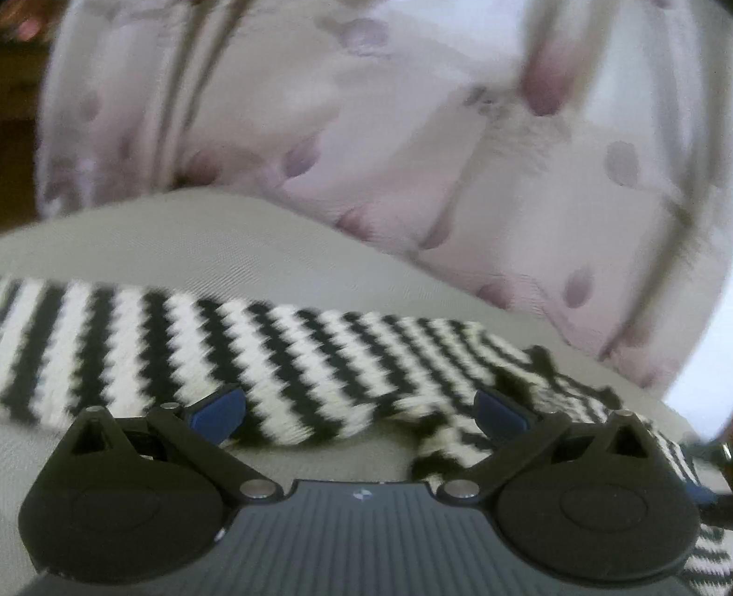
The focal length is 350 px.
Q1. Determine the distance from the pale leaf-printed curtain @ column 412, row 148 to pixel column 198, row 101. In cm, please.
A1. Looks like 35.7 centimetres.

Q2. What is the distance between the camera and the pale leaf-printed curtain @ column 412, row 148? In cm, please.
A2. Approximately 50.9 centimetres.

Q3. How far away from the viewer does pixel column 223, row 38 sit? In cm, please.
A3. Roughly 39.0 centimetres.

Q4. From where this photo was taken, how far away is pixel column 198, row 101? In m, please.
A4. 0.443 metres from the camera.

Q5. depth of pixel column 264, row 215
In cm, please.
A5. Approximately 54.8 centimetres.

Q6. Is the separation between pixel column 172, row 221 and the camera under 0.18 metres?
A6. No.

